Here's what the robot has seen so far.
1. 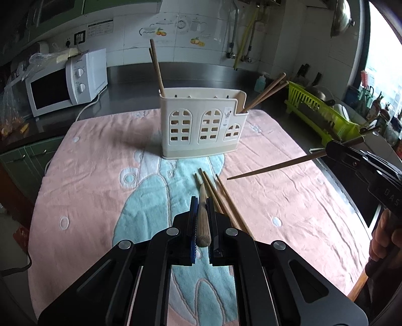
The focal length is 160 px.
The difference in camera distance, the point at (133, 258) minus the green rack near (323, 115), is -18.7 in.
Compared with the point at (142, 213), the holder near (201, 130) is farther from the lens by 2.9 in.
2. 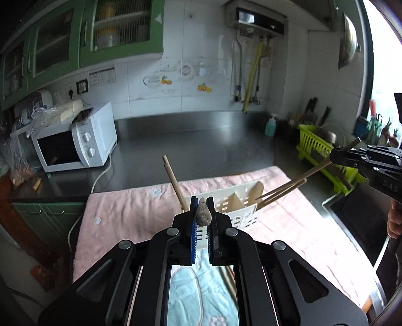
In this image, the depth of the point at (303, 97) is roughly 36.6 in.
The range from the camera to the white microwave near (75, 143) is 19.7 in.
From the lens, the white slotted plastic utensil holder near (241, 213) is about 11.6 in away.
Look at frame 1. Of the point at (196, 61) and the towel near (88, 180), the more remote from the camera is the point at (196, 61).
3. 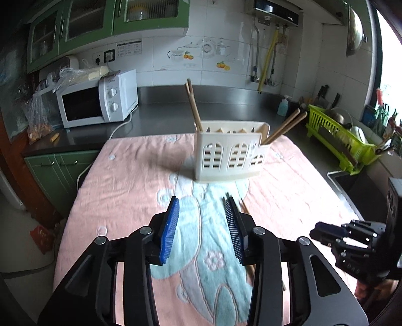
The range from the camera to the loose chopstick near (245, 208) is 13.4 in.
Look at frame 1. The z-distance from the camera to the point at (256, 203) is 11.3 in.
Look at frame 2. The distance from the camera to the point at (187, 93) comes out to 35.8 in.
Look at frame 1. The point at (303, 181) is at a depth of 13.7 in.
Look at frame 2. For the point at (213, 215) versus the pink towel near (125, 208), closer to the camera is the point at (213, 215).
